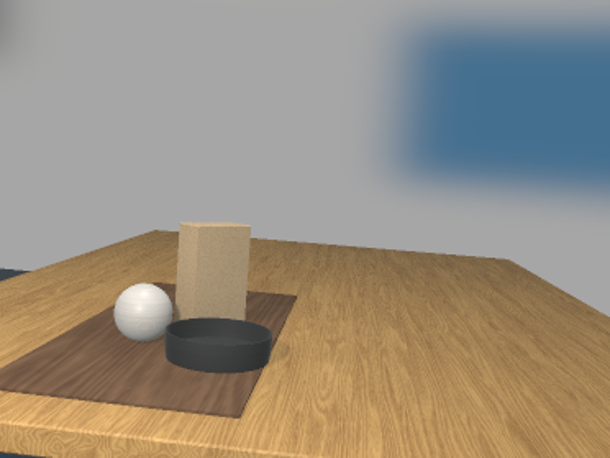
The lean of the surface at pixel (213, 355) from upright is 2°.
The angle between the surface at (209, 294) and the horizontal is 90°.
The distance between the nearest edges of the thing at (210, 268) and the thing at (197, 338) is 6 mm.
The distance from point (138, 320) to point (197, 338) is 74 mm.
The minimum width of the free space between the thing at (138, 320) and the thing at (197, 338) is 10 mm.
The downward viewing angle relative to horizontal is 5°.
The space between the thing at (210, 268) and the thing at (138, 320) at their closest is 16 mm.
